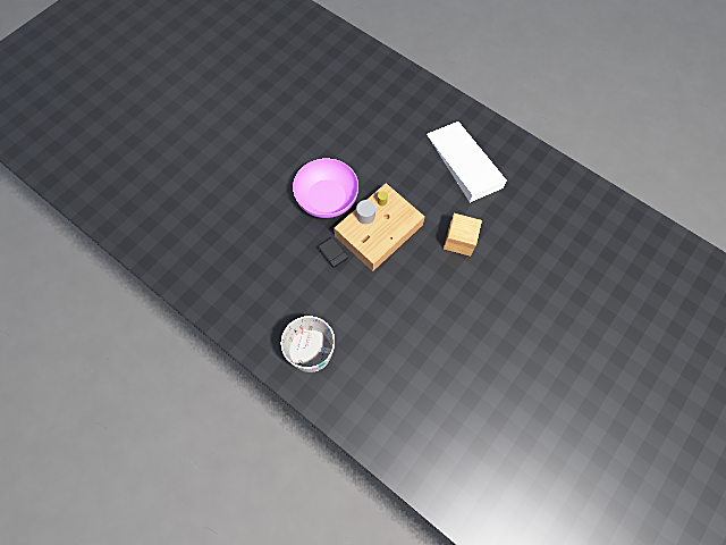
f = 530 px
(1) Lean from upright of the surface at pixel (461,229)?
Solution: Approximately 90 deg
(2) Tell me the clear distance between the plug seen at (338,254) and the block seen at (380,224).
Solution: Approximately 0.5 centimeters
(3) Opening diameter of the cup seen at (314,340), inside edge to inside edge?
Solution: Approximately 6.3 centimeters
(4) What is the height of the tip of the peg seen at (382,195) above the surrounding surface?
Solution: Approximately 1.7 centimeters
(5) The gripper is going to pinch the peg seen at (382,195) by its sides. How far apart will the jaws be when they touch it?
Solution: Approximately 1.4 centimeters
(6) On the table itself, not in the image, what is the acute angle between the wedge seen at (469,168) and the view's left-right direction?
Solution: Approximately 64 deg
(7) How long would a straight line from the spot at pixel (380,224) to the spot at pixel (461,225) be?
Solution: Approximately 11.1 centimeters
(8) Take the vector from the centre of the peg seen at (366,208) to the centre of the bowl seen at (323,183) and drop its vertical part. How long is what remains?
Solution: Approximately 7.3 centimeters
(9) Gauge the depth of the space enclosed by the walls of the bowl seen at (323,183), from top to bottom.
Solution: Approximately 2.7 centimeters
